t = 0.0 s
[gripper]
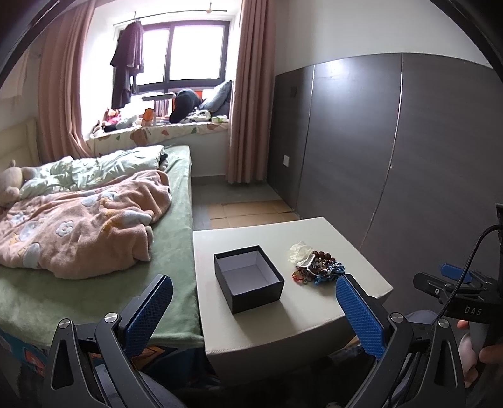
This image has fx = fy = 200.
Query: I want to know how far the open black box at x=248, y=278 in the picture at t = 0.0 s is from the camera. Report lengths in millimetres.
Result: 399 millimetres.
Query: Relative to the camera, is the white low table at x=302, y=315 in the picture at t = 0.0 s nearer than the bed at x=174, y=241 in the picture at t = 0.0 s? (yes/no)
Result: Yes.
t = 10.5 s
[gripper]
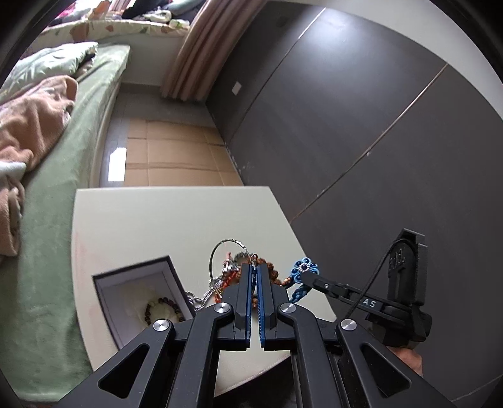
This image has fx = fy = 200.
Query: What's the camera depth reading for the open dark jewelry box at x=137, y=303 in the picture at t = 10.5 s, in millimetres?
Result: 202 millimetres.
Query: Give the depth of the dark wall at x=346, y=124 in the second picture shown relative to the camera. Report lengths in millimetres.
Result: 659 millimetres.
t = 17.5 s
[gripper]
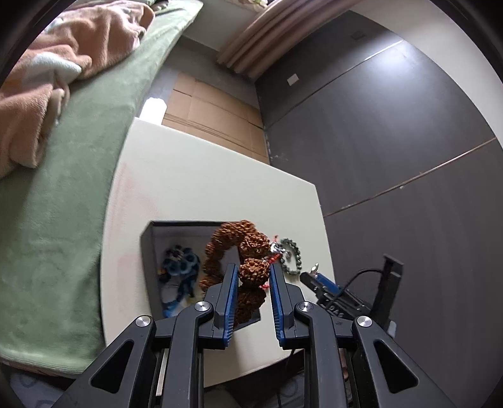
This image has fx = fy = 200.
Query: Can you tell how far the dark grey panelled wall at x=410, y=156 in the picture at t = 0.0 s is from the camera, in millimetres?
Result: 572 millimetres.
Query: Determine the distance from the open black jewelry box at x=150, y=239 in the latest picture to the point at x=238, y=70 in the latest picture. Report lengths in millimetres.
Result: 1652 millimetres.
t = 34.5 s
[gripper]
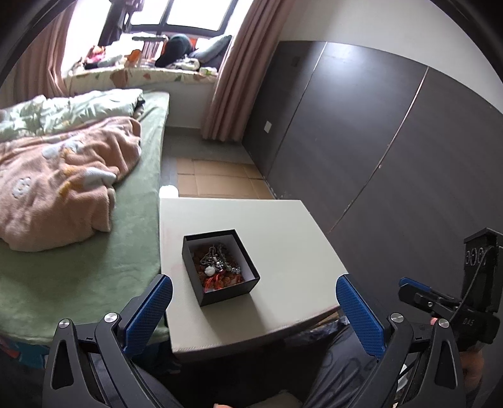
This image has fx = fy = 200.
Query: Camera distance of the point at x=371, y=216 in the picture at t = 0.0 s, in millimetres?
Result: 819 millimetres.
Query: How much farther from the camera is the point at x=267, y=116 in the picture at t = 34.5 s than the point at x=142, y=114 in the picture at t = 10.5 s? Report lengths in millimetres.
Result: 417 millimetres.
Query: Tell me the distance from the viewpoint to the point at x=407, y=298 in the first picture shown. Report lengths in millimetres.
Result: 568 millimetres.
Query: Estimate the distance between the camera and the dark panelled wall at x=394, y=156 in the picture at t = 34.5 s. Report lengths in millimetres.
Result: 626 millimetres.
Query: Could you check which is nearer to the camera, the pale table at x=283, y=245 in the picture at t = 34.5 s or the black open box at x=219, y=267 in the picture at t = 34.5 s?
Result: The black open box.
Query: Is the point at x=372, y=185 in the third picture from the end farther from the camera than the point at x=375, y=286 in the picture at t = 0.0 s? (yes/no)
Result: Yes.
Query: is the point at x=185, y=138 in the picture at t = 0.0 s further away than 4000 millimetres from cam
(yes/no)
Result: No.
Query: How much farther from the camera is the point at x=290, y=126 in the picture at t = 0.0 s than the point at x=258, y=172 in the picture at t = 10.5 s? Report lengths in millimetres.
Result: 444 millimetres.
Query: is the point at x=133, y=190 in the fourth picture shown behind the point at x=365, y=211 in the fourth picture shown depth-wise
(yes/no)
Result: No.
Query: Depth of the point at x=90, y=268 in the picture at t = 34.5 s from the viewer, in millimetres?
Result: 257 millimetres.
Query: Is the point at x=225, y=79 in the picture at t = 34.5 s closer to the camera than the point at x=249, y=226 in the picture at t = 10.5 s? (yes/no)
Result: No.
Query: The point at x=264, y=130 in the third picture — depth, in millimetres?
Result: 1316 millimetres.
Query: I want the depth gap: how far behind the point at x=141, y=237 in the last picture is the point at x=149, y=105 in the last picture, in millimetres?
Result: 631 millimetres.
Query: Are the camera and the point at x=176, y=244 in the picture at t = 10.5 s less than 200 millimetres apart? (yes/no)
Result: No.
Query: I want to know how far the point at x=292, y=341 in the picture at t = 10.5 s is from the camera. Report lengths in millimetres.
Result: 61 millimetres.
